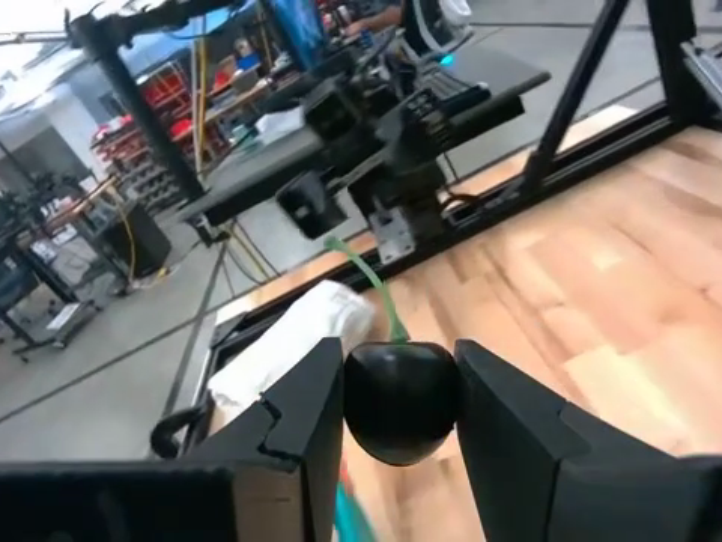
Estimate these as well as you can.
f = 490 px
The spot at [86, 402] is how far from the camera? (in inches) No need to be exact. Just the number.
117
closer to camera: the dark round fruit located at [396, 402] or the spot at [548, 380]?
dark round fruit located at [396, 402]
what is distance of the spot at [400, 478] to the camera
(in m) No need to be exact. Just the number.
0.42
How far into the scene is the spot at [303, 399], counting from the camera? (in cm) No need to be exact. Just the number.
7
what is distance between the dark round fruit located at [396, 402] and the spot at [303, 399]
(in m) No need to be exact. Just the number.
0.02
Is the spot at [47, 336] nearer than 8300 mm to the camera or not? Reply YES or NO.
YES.
